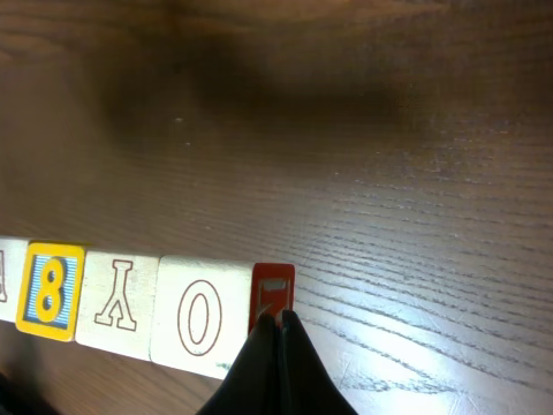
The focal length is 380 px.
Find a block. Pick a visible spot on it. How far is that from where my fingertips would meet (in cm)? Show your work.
Where the fingertips would meet: at (266, 343), depth: about 9.5 cm
Block: at (118, 286), depth: about 11.4 cm
Forward = object depth - fingertip depth = 11.4 - 9.5 = 1.9 cm
Right of the fingertips: about -4.5 cm
Down from the fingertips: about -1.0 cm
Distance = sqrt(forward^2 + right^2 + down^2) = sqrt(1.9^2 + (-4.5)^2 + (-1.0)^2) = 5.0 cm
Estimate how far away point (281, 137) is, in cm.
21.5
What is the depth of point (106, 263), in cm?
11.8
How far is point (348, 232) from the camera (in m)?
0.202
